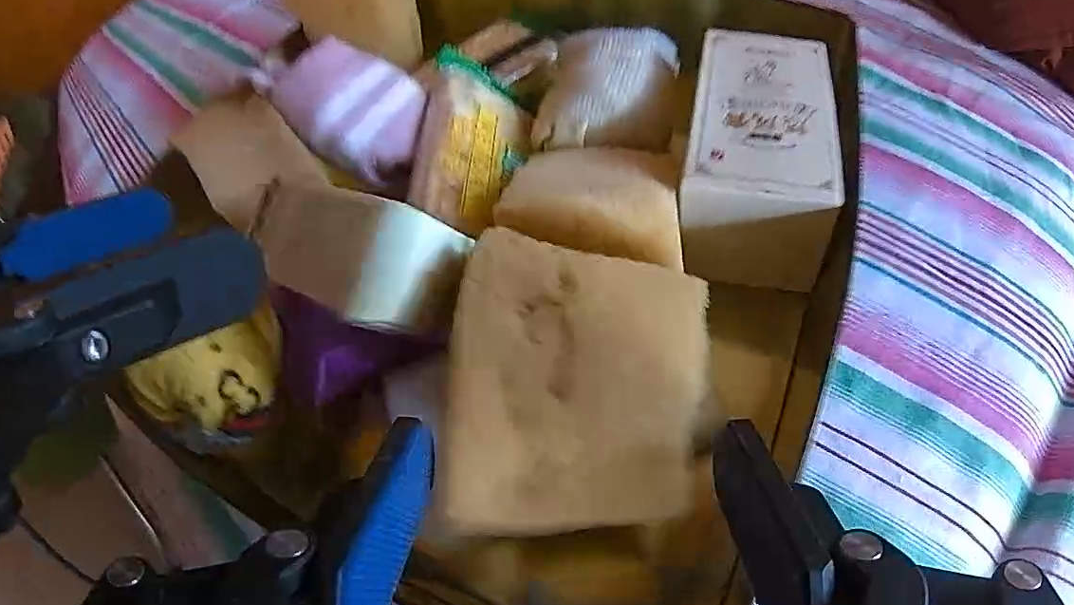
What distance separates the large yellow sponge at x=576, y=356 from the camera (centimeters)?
13.7 cm.
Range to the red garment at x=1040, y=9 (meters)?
0.240 m.
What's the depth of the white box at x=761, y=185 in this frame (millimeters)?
171 mm.
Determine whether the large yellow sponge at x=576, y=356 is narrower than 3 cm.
Nope.
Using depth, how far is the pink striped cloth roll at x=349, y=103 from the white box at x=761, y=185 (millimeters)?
154 mm.
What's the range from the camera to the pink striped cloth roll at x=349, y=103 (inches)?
8.2 in.
